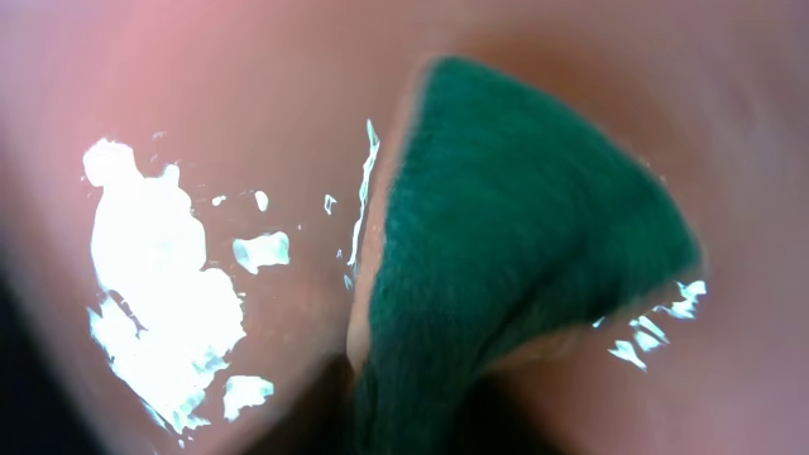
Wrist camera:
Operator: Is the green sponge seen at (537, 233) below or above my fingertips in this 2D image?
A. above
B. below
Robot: A
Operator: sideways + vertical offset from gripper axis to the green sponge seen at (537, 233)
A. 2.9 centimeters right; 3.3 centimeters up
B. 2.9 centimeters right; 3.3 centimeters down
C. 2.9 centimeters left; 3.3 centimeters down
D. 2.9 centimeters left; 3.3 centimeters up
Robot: A
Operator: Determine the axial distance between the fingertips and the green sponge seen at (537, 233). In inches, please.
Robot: 0.3 inches.
